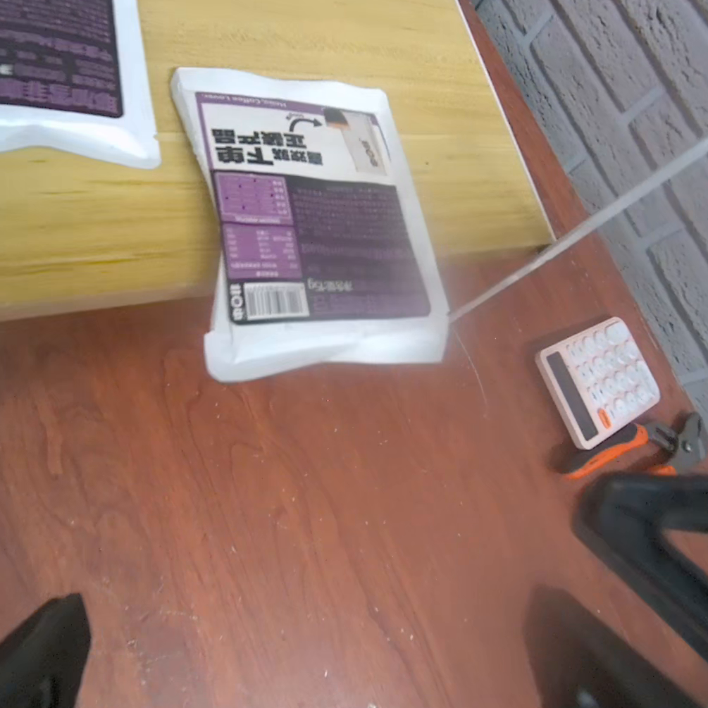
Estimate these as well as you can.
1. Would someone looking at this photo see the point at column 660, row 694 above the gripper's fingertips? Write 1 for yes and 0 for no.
0
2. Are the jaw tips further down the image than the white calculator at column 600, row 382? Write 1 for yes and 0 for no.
1
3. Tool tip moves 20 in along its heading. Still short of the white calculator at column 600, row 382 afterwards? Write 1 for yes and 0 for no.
0
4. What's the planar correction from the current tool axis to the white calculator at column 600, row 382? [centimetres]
26.2 right, then 13.8 down
